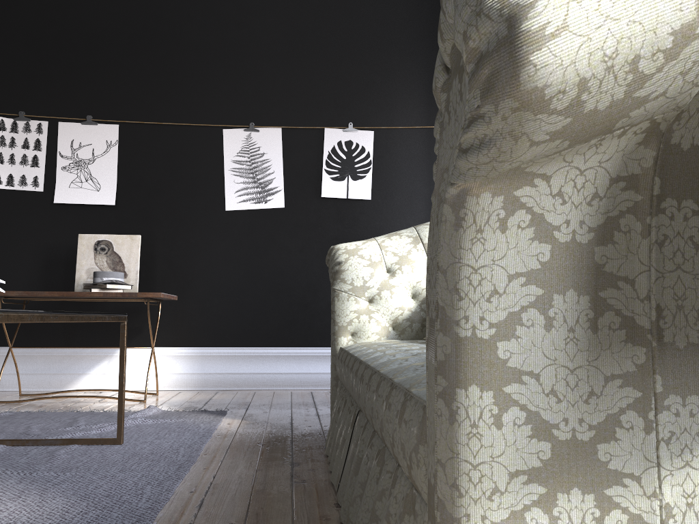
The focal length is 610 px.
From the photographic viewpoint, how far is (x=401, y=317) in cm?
294

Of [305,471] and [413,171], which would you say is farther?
[413,171]

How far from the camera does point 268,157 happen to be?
486 centimetres

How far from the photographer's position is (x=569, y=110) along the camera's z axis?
0.59 metres

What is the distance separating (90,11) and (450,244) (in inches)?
199

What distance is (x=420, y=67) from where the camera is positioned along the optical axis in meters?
5.04

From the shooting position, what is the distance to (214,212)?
478 cm

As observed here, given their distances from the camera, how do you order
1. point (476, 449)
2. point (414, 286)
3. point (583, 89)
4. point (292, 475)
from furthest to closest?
point (414, 286), point (292, 475), point (476, 449), point (583, 89)

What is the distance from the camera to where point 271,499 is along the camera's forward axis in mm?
1839

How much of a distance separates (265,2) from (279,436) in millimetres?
3678

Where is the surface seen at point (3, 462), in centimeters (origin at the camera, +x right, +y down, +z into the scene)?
(-129, 70, 226)

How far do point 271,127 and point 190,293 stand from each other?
4.83ft

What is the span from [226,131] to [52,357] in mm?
2188

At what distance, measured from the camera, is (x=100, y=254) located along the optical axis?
14.4 ft

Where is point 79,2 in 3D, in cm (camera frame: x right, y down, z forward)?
(-214, -216, 480)

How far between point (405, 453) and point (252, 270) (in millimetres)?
3873

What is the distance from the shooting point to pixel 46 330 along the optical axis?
4593 mm

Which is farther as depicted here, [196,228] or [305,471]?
[196,228]

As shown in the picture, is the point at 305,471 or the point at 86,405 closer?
the point at 305,471

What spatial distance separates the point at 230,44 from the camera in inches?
193

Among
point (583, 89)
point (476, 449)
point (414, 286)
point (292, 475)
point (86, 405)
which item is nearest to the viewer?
point (583, 89)

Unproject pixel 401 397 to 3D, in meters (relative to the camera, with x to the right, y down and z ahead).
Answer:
(0.10, 0.23, 1.12)

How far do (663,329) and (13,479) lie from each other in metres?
2.07
